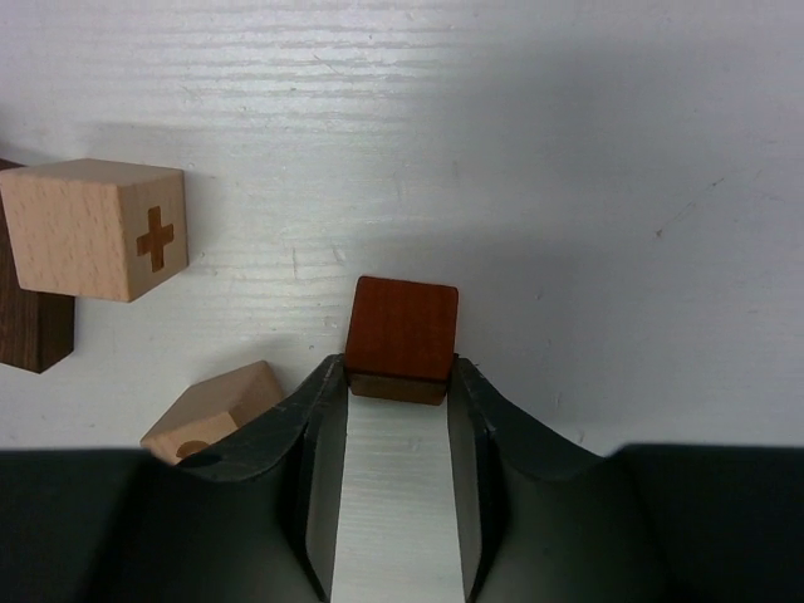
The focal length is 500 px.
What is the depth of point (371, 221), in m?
0.139
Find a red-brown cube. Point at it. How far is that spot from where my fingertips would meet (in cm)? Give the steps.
Where the fingertips would meet: pixel (397, 369), depth ≈ 14.9 cm
Red-brown cube: pixel (402, 329), depth ≈ 13.6 cm
Ahead = object depth - fingertip depth = 13.6 - 14.9 = -1.3 cm
Right of the fingertips ≈ 0.1 cm
Down from the fingertips ≈ -1.3 cm
Total distance = √(ahead² + right² + down²) = √((-1.3)² + 0.1² + (-1.3)²) = 1.8 cm
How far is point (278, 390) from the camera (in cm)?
15.8
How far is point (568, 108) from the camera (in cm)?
12.5
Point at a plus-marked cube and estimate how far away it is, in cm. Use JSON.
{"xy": [94, 229], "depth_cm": 11.5}
